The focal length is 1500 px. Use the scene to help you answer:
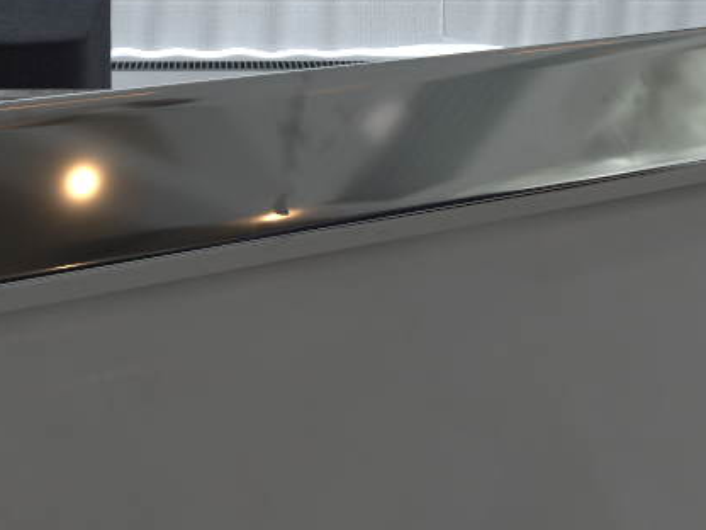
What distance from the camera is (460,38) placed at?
406cm

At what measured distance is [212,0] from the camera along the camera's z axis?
155 inches

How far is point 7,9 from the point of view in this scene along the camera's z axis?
9.20ft

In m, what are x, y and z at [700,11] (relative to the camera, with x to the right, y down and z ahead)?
(0.97, -0.70, 4.12)

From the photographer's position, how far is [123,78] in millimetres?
3679

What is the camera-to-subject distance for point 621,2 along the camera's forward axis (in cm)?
405

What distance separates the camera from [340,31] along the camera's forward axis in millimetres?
4011

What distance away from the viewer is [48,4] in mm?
2849

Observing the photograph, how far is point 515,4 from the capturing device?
4029mm

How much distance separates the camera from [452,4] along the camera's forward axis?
159 inches

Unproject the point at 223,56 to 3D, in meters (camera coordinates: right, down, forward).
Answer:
(-0.35, -0.55, 3.98)
